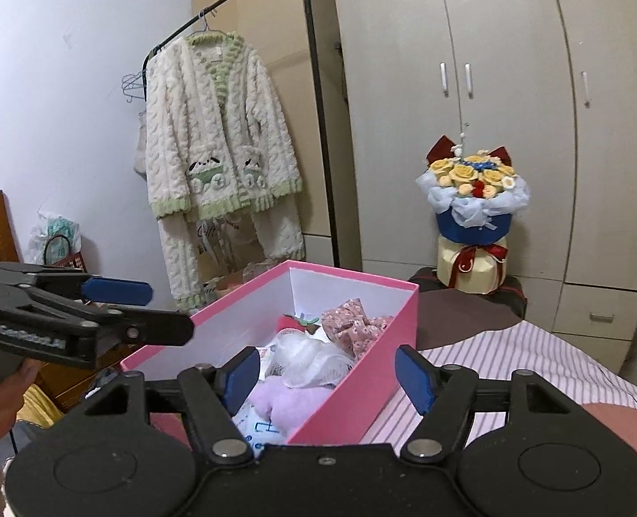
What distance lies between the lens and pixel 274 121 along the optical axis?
110.3 cm

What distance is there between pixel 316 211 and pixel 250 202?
0.308 meters

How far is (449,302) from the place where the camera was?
1.795 ft

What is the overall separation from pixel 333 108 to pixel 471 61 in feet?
1.922

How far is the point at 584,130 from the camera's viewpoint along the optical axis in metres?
0.643

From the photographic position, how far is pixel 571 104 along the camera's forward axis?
0.635m

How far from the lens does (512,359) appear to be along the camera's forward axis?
0.372 metres

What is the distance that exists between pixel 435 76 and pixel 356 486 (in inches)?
39.86

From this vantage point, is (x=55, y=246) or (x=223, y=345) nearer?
(x=223, y=345)

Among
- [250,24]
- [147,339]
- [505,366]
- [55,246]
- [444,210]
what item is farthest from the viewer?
[250,24]

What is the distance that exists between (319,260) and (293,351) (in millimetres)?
1081

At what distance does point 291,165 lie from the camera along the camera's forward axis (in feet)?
3.803

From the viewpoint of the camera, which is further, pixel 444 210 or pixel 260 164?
pixel 260 164

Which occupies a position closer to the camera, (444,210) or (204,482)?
(204,482)

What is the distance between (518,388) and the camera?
0.071 m

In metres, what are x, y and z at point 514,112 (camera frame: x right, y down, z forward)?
(0.542, -0.417, 0.738)

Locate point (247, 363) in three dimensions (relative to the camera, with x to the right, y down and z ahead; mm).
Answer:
(-27, 39, 119)

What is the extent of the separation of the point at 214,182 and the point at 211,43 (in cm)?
51.2

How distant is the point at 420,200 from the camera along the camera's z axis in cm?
98.1

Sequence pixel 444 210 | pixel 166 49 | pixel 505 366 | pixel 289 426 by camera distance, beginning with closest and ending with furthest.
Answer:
pixel 289 426, pixel 505 366, pixel 444 210, pixel 166 49

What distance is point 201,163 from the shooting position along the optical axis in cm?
96.0

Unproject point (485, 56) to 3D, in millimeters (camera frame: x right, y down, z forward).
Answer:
(461, -578, 716)

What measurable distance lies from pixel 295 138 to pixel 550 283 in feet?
3.466
